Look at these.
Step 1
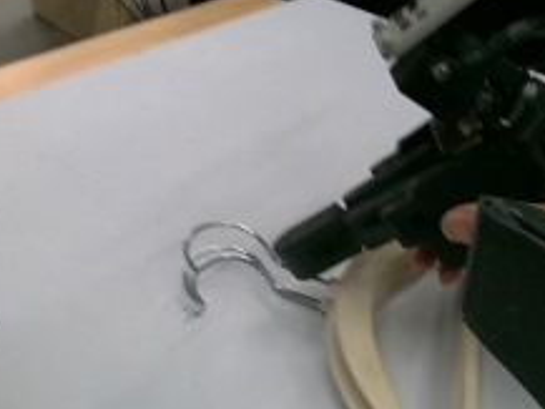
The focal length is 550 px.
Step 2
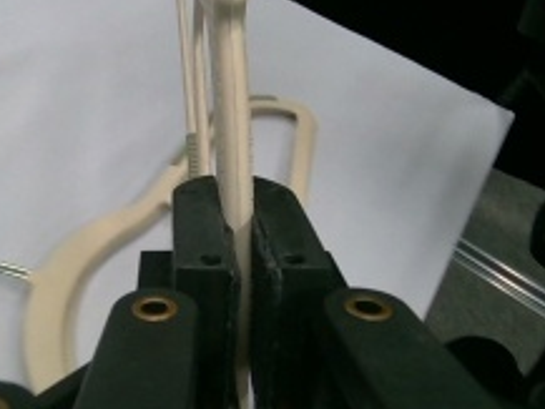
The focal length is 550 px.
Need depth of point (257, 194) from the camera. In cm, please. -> About 10.5cm.
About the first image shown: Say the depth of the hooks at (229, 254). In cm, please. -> About 33.6cm.
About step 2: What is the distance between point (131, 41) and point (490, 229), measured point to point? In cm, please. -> About 118.7cm.
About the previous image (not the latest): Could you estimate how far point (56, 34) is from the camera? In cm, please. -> About 187.6cm.
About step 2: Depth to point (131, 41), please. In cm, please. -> About 41.8cm.
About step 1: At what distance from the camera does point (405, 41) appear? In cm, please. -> About 23.3cm.
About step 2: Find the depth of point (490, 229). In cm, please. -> About 141.2cm.
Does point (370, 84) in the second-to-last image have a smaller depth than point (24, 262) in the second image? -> No.
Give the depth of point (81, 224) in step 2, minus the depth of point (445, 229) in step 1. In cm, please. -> 4.5cm.
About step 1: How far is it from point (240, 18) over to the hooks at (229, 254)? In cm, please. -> About 37.6cm.
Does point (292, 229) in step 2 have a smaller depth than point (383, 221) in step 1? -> Yes.
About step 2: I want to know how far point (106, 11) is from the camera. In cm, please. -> About 43.5cm.
